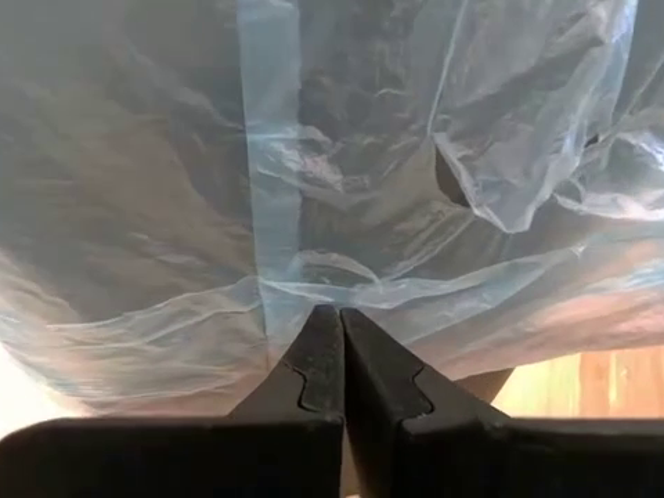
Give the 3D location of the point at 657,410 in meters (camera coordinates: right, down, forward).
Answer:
(0.176, 0.087, 0.250)

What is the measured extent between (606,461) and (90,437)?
41mm

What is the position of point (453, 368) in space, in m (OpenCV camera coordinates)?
(0.037, 0.037, 0.141)

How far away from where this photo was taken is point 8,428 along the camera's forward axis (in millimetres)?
256

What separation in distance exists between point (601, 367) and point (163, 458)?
300 mm

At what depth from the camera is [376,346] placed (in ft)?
0.27

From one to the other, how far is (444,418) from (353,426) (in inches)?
1.28

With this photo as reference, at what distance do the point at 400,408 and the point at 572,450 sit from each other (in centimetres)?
2.8

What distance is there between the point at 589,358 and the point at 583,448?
0.28 meters

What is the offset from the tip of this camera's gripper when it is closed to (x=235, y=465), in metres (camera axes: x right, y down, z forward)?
(-0.011, -0.003, -0.075)

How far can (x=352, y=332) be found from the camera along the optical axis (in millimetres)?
89

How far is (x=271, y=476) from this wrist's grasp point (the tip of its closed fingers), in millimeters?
75

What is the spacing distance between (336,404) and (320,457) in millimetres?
28

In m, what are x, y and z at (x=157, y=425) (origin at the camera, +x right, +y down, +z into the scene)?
(-0.014, 0.014, 0.034)

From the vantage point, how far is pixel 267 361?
12.9 cm

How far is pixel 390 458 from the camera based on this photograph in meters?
0.07

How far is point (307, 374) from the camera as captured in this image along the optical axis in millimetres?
70

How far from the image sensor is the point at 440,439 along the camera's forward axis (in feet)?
0.17

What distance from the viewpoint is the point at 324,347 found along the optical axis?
0.08 m

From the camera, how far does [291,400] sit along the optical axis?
6.2 cm
